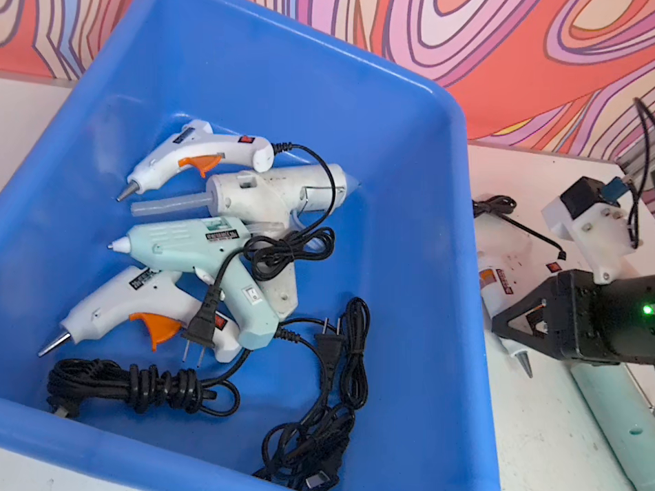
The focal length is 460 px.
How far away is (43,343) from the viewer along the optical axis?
29.6 cm

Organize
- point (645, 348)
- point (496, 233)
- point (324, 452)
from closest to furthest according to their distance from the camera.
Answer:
point (324, 452)
point (645, 348)
point (496, 233)

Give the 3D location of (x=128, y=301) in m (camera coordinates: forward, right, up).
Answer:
(0.331, -0.153, -0.041)

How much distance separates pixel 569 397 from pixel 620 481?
7.7 cm

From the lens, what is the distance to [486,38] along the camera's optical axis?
615 millimetres

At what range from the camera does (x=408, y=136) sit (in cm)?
50.1

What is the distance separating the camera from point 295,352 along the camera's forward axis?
395 millimetres

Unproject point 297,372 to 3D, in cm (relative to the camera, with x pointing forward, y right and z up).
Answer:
(38.6, -2.7, -10.1)

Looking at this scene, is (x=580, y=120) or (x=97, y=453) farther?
(x=580, y=120)

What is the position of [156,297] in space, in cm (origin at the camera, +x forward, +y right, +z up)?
(34.1, -13.4, -3.8)

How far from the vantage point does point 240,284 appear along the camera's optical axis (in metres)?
0.352

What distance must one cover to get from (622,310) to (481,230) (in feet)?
0.706

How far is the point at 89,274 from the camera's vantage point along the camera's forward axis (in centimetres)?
34.7

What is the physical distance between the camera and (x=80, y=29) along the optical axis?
45.3 centimetres

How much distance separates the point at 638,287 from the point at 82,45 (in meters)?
0.547

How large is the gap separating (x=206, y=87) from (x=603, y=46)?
20.46 inches

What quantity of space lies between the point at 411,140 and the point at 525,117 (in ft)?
1.030

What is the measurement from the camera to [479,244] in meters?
0.582

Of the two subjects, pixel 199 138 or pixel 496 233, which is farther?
pixel 496 233

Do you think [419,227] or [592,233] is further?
[592,233]

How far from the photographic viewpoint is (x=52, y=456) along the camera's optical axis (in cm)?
17.8

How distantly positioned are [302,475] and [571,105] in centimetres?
64.4

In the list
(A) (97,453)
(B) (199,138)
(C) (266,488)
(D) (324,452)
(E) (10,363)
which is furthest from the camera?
(B) (199,138)
